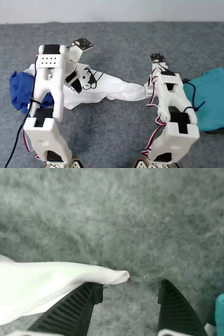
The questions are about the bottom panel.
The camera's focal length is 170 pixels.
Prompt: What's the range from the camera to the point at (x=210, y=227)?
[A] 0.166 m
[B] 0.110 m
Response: B

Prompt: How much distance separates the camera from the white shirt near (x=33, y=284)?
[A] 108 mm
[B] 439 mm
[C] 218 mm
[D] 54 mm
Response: A

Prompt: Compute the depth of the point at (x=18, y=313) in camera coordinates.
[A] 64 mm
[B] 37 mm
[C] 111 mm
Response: C

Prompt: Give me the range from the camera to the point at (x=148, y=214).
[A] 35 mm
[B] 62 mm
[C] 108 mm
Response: C

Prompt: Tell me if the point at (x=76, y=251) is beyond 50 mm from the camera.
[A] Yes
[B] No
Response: A

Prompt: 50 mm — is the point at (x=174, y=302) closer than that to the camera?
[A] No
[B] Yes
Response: A

